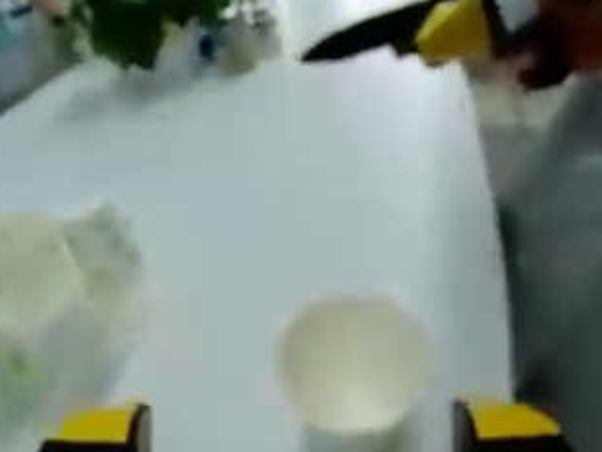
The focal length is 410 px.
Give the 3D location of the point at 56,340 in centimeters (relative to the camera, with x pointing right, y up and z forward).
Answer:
(-15.3, -7.2, 21.9)

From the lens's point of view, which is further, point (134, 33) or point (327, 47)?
point (134, 33)

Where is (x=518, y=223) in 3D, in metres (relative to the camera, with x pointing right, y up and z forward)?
(0.195, 0.003, 0.334)

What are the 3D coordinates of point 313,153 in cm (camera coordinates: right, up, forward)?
(1.5, 8.5, 48.3)

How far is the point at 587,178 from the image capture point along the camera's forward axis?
0.861 ft

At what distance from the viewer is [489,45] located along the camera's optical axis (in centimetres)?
17.7

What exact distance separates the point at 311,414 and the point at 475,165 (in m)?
0.361

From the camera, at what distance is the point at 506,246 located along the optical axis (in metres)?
0.340

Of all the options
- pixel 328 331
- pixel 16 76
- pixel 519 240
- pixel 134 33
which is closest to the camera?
pixel 328 331

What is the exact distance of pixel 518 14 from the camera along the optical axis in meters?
0.178

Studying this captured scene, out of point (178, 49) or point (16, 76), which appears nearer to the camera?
point (178, 49)

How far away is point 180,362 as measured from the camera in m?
0.278

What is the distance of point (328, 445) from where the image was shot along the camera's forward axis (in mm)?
220

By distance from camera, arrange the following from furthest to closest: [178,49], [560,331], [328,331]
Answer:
[178,49]
[560,331]
[328,331]

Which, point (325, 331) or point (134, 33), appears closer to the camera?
point (325, 331)

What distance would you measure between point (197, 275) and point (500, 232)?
0.280m

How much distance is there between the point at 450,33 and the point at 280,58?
0.706 metres

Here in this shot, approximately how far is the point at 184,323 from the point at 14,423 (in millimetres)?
168

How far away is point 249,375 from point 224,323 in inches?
2.03

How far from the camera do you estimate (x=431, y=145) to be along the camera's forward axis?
46.7 cm

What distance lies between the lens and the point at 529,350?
9.97 inches

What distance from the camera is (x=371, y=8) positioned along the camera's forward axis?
1.172 metres

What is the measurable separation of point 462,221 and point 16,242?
388mm
